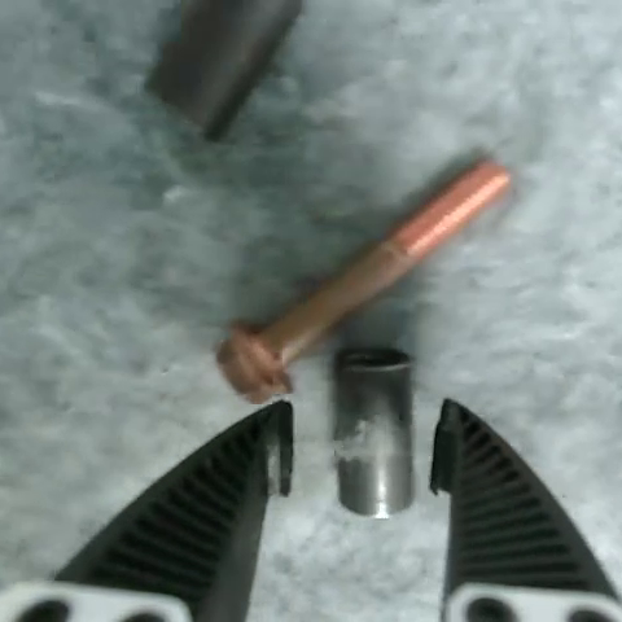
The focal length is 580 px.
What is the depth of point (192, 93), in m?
0.114
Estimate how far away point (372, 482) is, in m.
0.126
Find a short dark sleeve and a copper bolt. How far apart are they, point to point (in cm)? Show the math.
Short dark sleeve: at (375, 446), depth ≈ 12.5 cm
Copper bolt: at (363, 280), depth ≈ 12.3 cm
Offset in the image plane ≈ 3.5 cm
Depth offset = 12.5 - 12.3 = 0.2 cm
Distance = √(offset in the image plane² + depth offset²) = √(3.5² + 0.2²) = 3.5 cm
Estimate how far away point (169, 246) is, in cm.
13.1
